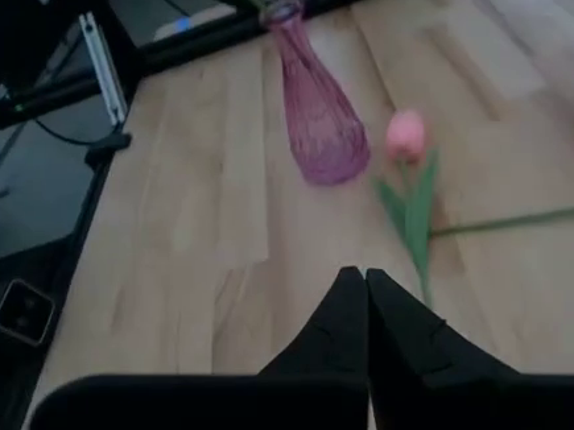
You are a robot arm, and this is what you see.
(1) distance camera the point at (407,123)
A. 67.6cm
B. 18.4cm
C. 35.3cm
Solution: C
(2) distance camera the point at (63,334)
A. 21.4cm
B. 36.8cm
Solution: B
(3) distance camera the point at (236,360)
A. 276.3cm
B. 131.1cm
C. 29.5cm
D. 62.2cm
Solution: C
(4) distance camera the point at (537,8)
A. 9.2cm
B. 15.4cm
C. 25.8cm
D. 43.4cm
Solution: D
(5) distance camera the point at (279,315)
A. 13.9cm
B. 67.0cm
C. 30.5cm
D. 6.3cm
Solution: C
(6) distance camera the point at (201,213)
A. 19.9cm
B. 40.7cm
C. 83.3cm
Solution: B
